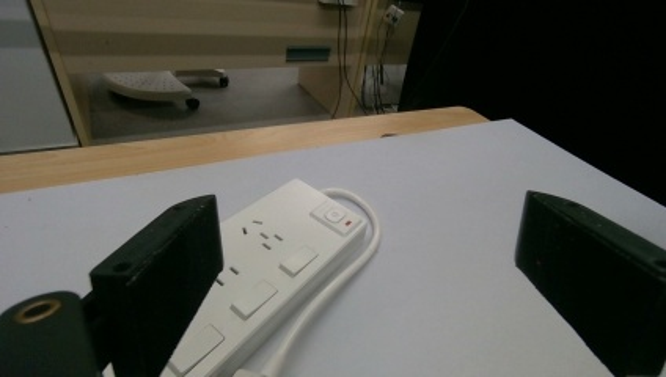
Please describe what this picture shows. The picture shows a white power strip with its cable lying on a pale table surface between two black gripper fingers, with wooden furniture and a wheeled base in the background.
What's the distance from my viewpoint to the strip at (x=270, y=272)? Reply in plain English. Looks like 23.8 centimeters.
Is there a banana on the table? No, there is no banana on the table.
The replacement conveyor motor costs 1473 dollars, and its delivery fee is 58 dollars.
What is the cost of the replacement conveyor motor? The replacement conveyor motor costs 1473 dollars.
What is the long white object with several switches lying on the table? A power strip
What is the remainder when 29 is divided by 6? Five
